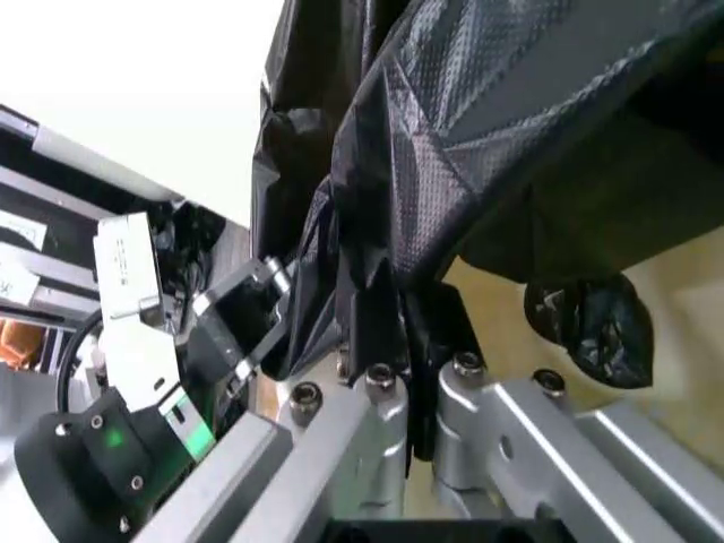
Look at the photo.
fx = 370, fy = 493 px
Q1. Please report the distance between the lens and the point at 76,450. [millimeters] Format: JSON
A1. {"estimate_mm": 162}

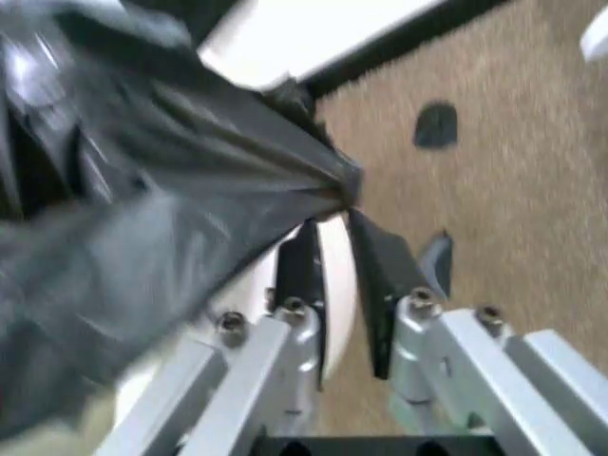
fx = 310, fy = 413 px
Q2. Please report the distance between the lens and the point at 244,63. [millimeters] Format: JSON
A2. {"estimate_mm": 523}

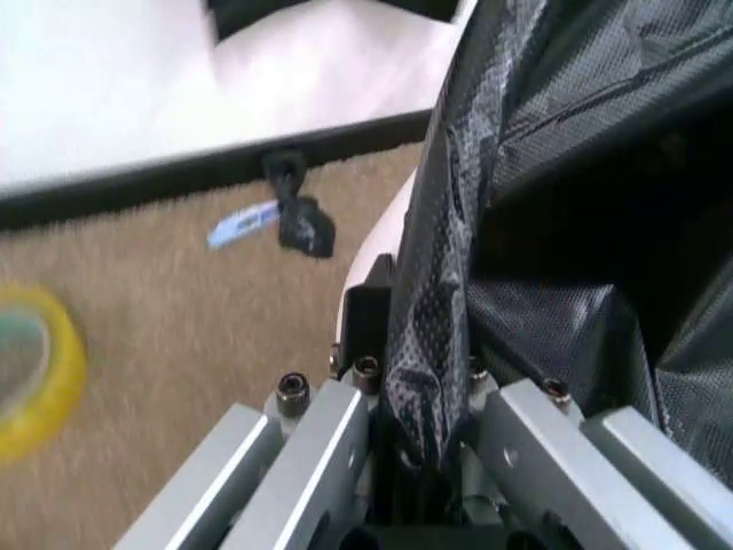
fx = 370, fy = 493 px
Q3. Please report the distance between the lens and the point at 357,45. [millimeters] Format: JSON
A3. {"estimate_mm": 475}

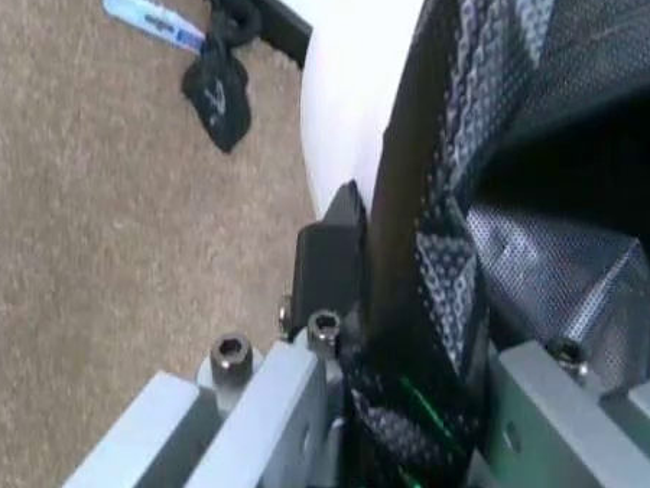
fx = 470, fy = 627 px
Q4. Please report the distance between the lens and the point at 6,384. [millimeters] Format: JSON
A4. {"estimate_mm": 361}

